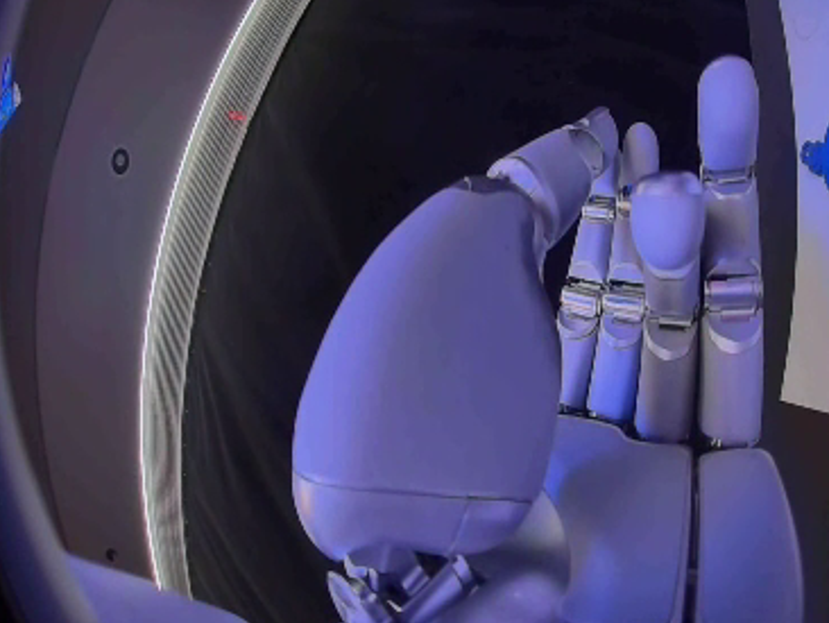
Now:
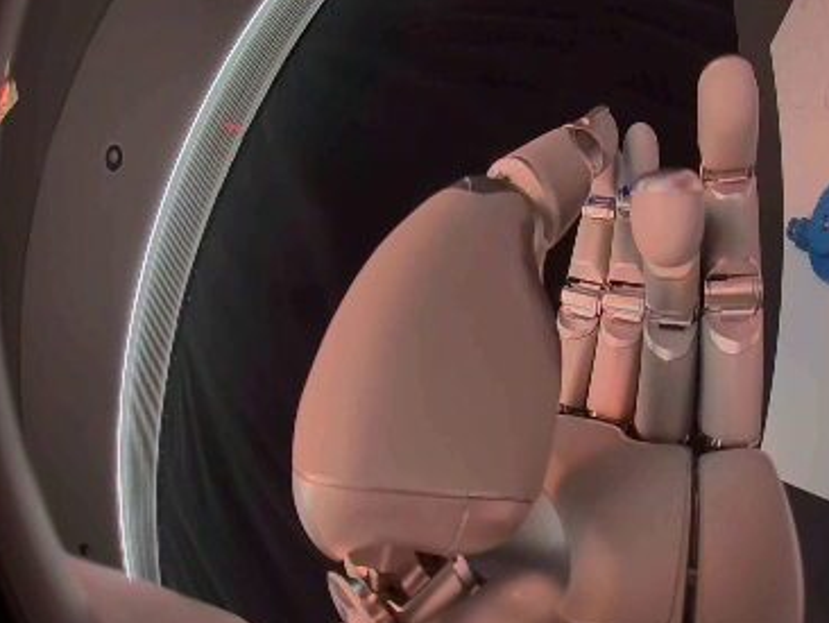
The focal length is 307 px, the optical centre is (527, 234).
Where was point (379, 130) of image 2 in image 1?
[384, 101]
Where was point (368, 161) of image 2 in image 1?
[375, 133]
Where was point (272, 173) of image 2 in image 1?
[280, 157]
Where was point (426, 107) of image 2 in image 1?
[431, 73]
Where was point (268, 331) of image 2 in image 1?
[284, 313]
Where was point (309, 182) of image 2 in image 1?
[317, 160]
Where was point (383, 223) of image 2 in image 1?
[394, 191]
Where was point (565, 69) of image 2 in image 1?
[569, 24]
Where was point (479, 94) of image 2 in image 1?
[483, 55]
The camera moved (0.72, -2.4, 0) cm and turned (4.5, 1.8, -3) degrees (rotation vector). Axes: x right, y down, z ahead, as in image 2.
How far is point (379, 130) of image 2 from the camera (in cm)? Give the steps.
In image 1: (384, 101)
Lens distortion: too large to triangulate
Depth ≈ 76.6 cm
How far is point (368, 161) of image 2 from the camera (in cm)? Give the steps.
In image 1: (375, 133)
Lens distortion: too large to triangulate
Depth ≈ 74.8 cm
